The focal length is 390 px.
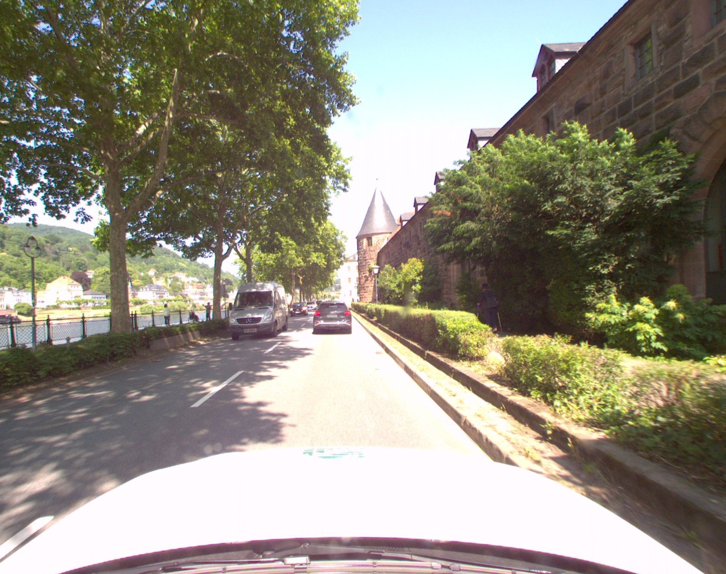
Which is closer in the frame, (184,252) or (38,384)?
(38,384)

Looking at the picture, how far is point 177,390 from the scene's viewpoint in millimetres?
6721

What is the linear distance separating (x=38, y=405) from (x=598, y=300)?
38.5ft

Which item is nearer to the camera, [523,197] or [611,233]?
[611,233]

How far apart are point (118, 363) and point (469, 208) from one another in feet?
37.1

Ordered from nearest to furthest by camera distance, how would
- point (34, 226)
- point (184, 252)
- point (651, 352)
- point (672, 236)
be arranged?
point (651, 352) < point (672, 236) < point (34, 226) < point (184, 252)

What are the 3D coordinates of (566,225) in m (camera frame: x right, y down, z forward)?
(5.07, -1.53, 10.48)

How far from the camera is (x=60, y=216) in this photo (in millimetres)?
20454

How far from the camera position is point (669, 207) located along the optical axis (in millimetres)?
9307

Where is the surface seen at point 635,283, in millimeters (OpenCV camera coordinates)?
(6291, -58, 9743)

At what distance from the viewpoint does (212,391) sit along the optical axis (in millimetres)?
6479

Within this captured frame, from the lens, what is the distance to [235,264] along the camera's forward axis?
62138mm

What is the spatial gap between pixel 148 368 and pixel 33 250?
259 inches

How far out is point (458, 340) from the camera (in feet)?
25.1

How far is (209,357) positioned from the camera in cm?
1126

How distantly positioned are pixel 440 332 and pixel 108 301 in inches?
511

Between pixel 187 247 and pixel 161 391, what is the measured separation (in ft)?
106

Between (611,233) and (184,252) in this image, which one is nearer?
(611,233)

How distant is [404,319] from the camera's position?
42.1ft

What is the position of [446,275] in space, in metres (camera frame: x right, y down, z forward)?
(5.78, -0.75, 28.67)

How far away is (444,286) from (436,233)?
48.9ft

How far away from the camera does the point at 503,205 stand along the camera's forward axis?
468 inches

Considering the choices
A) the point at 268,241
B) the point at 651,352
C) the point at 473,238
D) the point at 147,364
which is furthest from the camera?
the point at 268,241
